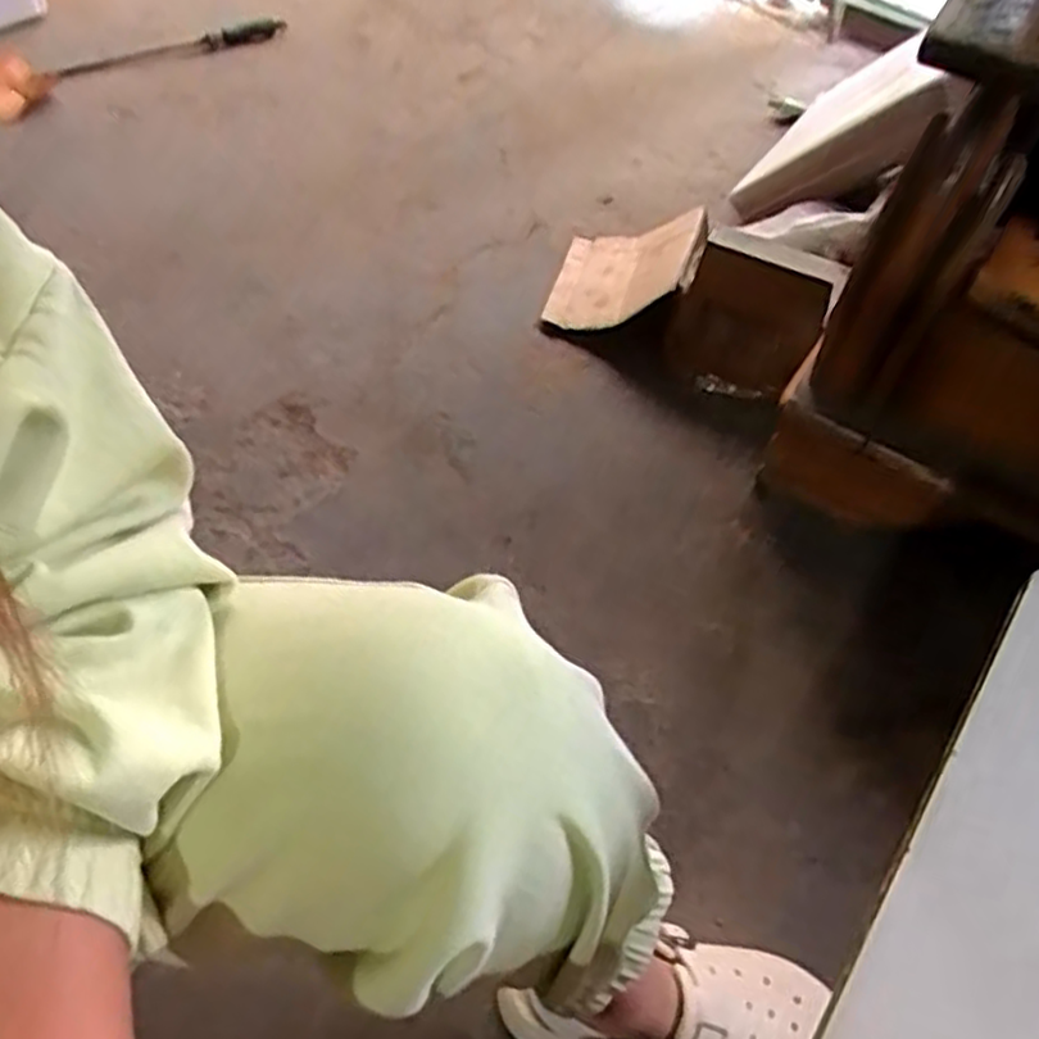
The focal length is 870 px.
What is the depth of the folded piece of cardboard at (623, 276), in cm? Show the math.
Edges: (540, 319), (704, 209)
Physical size ≈ 24.4 cm
Apparent size = sqrt((704 - 540)^2 + (319 - 209)^2) = 197 px
Depth = focal length * physical size / apparent size = 870 * 24.4 / 197 = 107.8 cm
